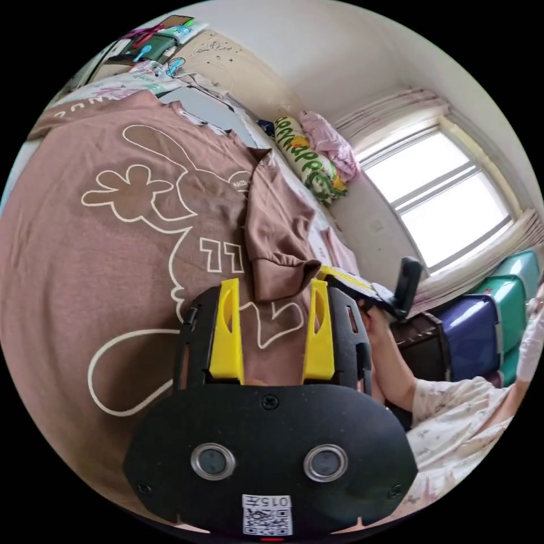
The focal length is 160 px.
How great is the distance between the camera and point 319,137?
4.359 ft

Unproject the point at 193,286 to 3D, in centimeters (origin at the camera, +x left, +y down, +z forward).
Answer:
(10.8, 1.3, 20.0)

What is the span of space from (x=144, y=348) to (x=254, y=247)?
23.8cm

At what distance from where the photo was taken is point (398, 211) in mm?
1679

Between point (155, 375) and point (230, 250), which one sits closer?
point (155, 375)

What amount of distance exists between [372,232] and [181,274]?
2087mm

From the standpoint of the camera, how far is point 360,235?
1.793 metres

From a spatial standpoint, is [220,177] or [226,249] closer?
[226,249]

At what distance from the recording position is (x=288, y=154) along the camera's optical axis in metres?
1.502

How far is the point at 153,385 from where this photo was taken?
4.41 inches

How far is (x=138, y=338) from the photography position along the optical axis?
0.404ft

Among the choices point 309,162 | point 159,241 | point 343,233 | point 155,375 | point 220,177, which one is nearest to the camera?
point 155,375

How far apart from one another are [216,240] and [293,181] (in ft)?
4.004

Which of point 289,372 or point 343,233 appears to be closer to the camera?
point 289,372

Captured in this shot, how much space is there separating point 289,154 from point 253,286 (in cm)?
186.0

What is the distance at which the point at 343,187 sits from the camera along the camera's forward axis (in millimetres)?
1775

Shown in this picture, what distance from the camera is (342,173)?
1.641m

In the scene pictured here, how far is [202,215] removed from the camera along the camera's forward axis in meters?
0.254

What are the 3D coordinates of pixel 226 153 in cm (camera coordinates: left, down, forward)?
(15.8, -41.4, 42.6)

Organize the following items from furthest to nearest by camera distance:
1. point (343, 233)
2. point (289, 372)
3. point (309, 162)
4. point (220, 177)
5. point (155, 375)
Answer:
point (343, 233)
point (309, 162)
point (220, 177)
point (289, 372)
point (155, 375)

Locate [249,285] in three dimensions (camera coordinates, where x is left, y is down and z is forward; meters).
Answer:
(0.043, 0.015, 0.278)

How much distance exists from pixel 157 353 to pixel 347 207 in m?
2.330

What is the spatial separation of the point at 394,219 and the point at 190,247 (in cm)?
216.4
